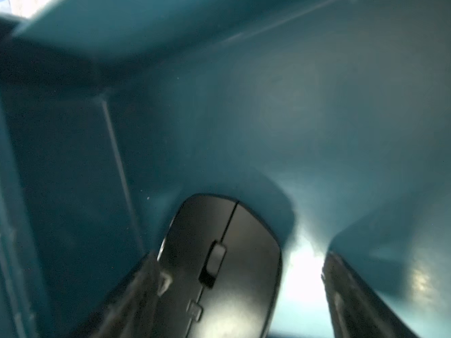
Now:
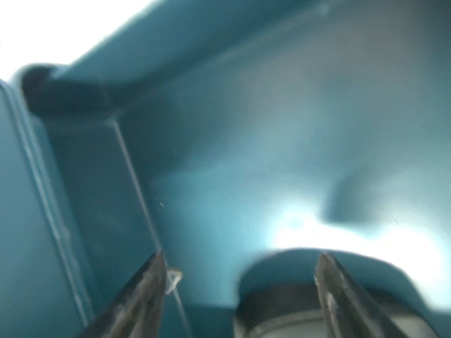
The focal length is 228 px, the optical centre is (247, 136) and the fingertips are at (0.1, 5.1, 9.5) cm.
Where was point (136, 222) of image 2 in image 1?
[117, 215]
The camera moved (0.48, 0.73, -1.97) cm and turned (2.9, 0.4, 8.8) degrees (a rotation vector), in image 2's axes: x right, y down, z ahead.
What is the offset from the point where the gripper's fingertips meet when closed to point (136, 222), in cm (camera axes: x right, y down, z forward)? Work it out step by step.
Match in image 1: (117, 215)
Lens distortion: small
Without the rotation = (117, 215) rotated by (-2.9, -0.4, -8.8) degrees = (127, 248)
Shift in y = 248 − 222 = 26 px
Pixels from centre = 248 − 136 = 112 px
Depth = (focal length × move down − pixels from centre × move ahead) / shift = (228 × 0.73 − 112 × (-1.97)) / 26 = (166.44 − (-220.64)) / 26 = 387.08 / 26 = 14.9 cm
Right of the camera ≈ -7.3 cm
Down from the camera ≈ 5.3 cm
From the fingertips = (right, down, depth) − fingertips = (-7.3, 5.3, 14.9) − (0.1, 5.1, 9.5) = (-7.4, 0.2, 5.4) cm
Between the fingers? no
